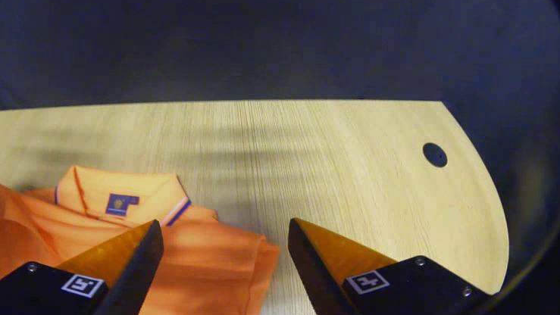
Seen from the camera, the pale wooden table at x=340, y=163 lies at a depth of 320 millimeters.
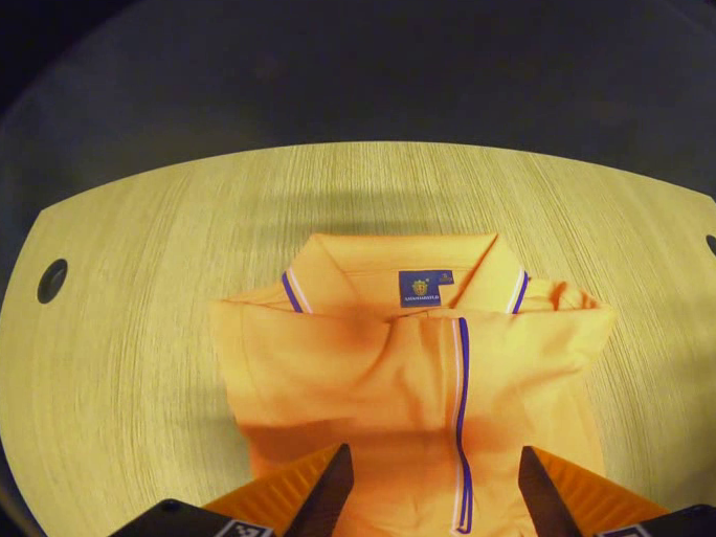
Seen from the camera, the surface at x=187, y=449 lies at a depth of 185 millimeters.
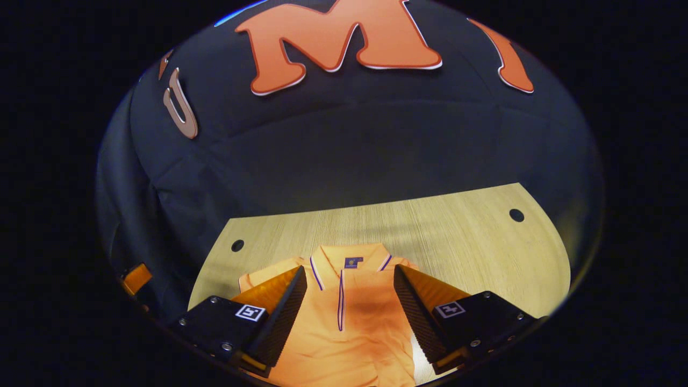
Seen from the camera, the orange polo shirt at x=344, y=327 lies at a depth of 215 millimeters.
